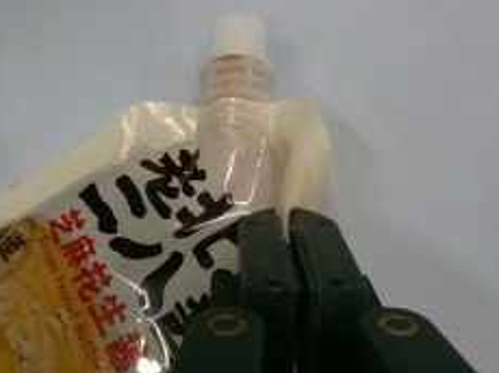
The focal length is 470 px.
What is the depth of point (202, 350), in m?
0.064
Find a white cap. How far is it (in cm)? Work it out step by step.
Pixel: (237, 35)
Endpoints: (214, 32), (266, 39)
Size in pixels = √((266 − 214)² + (39 − 32)²) = 52 px
Real size ≈ 1.5 cm
Distance = focal length × real size / size in pixels = 470 × 1.5 / 52 = 13.6 cm
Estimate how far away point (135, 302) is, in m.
0.108
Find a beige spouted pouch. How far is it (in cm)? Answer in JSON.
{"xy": [42, 302], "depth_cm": 11.0}
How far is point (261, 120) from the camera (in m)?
0.129
